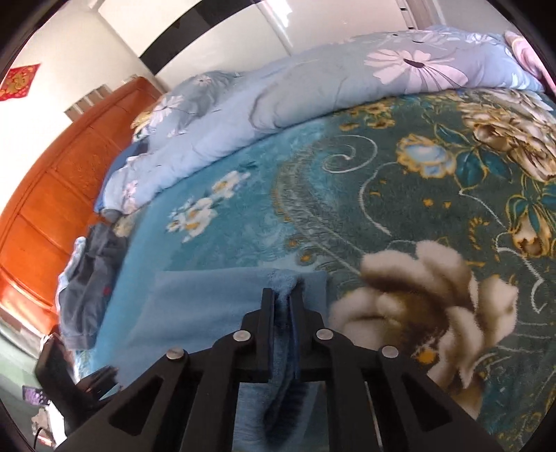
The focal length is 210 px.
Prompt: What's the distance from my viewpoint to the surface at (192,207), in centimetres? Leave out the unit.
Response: 41.3

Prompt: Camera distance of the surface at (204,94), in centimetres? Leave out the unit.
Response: 95.2

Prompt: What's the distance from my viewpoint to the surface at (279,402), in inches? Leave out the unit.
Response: 3.7

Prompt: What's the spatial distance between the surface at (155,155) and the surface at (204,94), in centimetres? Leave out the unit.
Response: 56.6

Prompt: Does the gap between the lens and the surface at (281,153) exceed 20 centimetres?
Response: Yes.

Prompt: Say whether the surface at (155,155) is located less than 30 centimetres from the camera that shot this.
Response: No.

